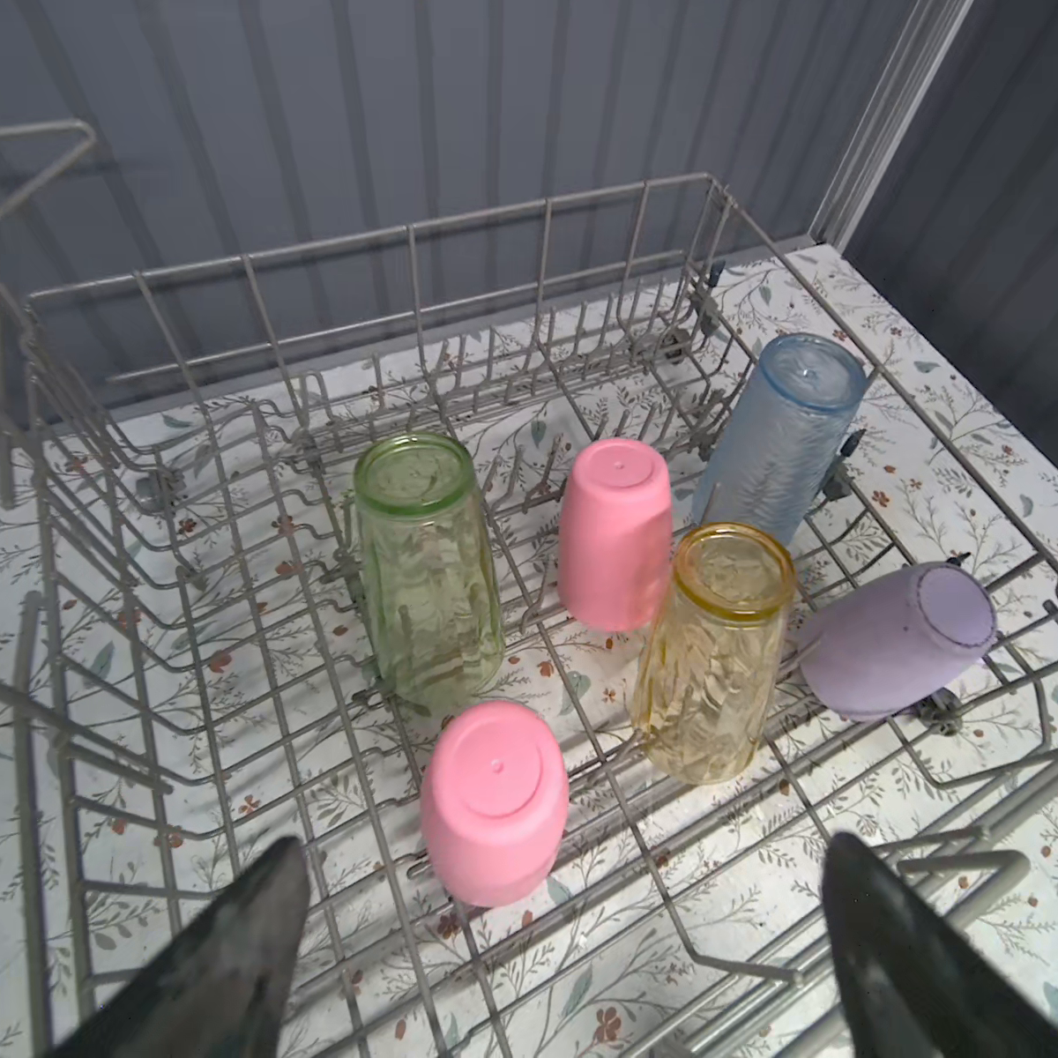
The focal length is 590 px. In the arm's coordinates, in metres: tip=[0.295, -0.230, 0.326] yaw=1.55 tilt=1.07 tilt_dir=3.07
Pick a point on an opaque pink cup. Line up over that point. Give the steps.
Opaque pink cup: at (495, 784)
Going straight down, the gripper lands at: (505, 940)
Gap right in the image ≈ -0.011 m
Gap up in the image ≈ 0.050 m
Image right, in the arm's axes = (cos(yaw), sin(yaw)) = (cos(1.55), sin(1.55)) = (0.021, 1.000)
Image up, in the arm's axes = (-sin(yaw), cos(yaw)) = (-1.000, 0.021)
Move = gap right · image right + gap up · image up = -0.011 · (0.021, 1.000) + 0.050 · (-1.000, 0.021) = (-0.050, -0.010) m
Target = tip + move = (0.295, -0.230) + (-0.050, -0.010) = (0.245, -0.240) m
Length of the move = √((-0.050)² + (-0.010)²) = 0.051 m
Lined up before the move (within 0.02 m)? 0.051 ≥ 0.02, so no
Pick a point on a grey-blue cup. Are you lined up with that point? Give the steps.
Grey-blue cup: at (801, 398)
Going straight down, the gripper lands at: (505, 940)
Gap right in the image ≈ 0.158 m
Gap up in the image ≈ 0.247 m
Image right, in the arm's axes = (cos(yaw), sin(yaw)) = (cos(1.55), sin(1.55)) = (0.021, 1.000)
Image up, in the arm's axes = (-sin(yaw), cos(yaw)) = (-1.000, 0.021)
Move = gap right · image right + gap up · image up = 0.158 · (0.021, 1.000) + 0.247 · (-1.000, 0.021) = (-0.244, 0.163) m
Target = tip + move = (0.295, -0.230) + (-0.244, 0.163) = (0.051, -0.067) m
Length of the move = √((-0.244)² + 0.163²) = 0.293 m
Lined up (within 0.02 m)? 0.293 ≥ 0.02, so no
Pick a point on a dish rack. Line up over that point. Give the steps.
Dish rack: at (189, 681)
Going straight down, the gripper lands at: (505, 940)
Gap right in the image ≈ -0.222 m
Gap up in the image ≈ 0.139 m
Image right, in the arm's axes = (cos(yaw), sin(yaw)) = (cos(1.55), sin(1.55)) = (0.021, 1.000)
Image up, in the arm's axes = (-sin(yaw), cos(yaw)) = (-1.000, 0.021)
Move = gap right · image right + gap up · image up = -0.222 · (0.021, 1.000) + 0.139 · (-1.000, 0.021) = (-0.144, -0.219) m
Target = tip + move = (0.295, -0.230) + (-0.144, -0.219) = (0.151, -0.449) m
Length of the move = √((-0.144)² + (-0.219)²) = 0.262 m
Lined up before the move (within 0.02 m)? 0.262 ≥ 0.02, so no
